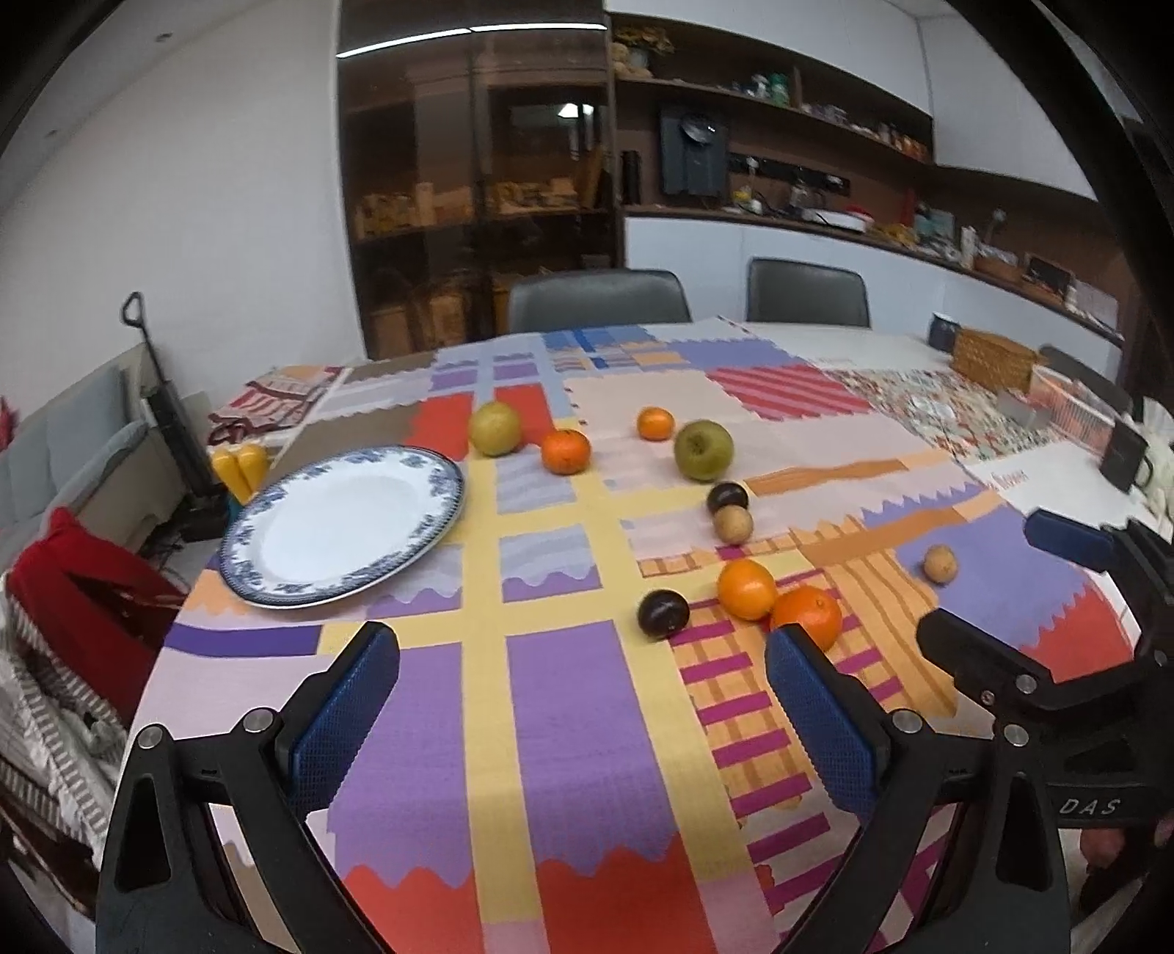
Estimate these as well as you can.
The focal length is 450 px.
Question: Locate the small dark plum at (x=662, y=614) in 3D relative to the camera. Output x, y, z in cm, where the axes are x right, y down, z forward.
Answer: (4.1, 5.9, 22.6)

